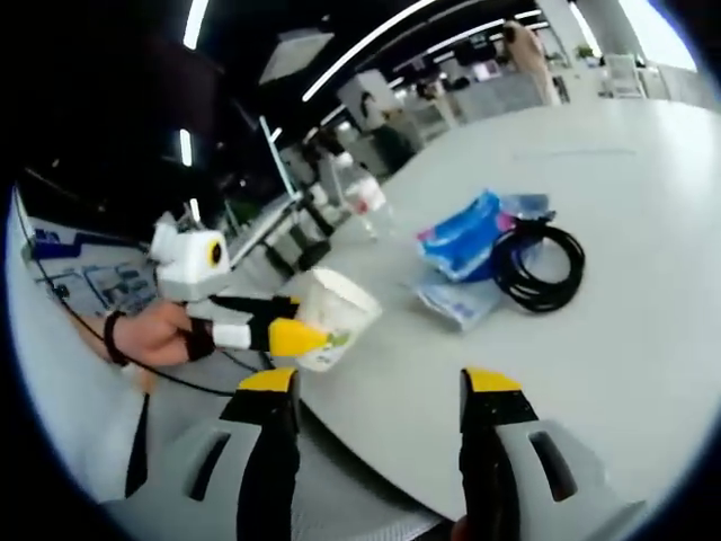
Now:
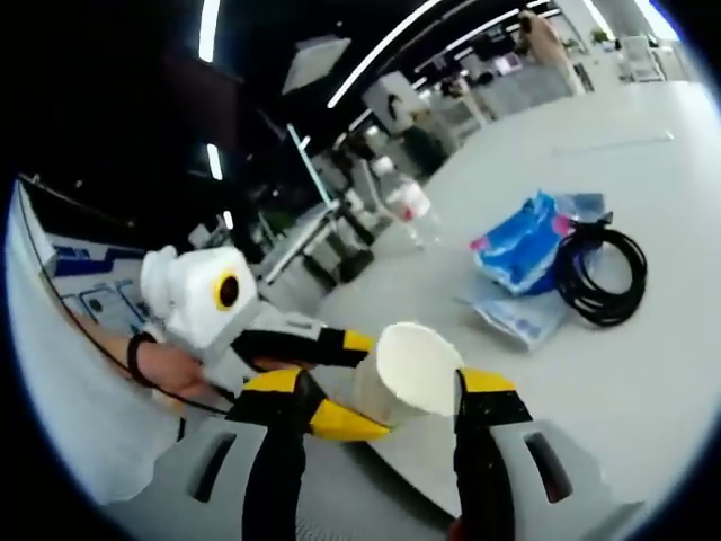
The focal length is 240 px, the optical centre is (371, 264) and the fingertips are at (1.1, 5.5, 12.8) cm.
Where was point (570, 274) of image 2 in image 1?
[507, 265]
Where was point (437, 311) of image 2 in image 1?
[384, 296]
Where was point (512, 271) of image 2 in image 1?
[453, 260]
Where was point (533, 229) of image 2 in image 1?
[476, 224]
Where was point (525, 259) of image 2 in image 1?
[466, 250]
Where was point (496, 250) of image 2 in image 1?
[439, 241]
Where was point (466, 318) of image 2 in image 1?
[410, 302]
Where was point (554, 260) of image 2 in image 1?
[493, 252]
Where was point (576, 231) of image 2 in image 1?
[516, 227]
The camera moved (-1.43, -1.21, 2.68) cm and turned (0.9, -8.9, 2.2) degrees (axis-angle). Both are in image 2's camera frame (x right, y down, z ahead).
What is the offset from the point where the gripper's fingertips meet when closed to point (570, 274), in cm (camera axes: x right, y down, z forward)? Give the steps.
In image 1: (507, 265)
Lens distortion: too large to triangulate
Depth ≈ 16.2 cm
Right of the camera ≈ 18.1 cm
Down from the camera ≈ 0.9 cm
Offset = (right, down, depth) - fingertips = (18.1, 0.9, 16.2) - (1.1, 5.5, 12.8) = (17.0, -4.6, 3.4) cm
Between the fingers? no
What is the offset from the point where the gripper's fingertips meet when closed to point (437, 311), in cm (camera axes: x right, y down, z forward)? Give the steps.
In image 1: (384, 296)
Lens distortion: too large to triangulate
Depth ≈ 28.7 cm
Right of the camera ≈ 8.2 cm
Down from the camera ≈ 5.9 cm
Offset = (right, down, depth) - fingertips = (8.2, 5.9, 28.7) - (1.1, 5.5, 12.8) = (7.1, 0.4, 15.9) cm
Between the fingers? no
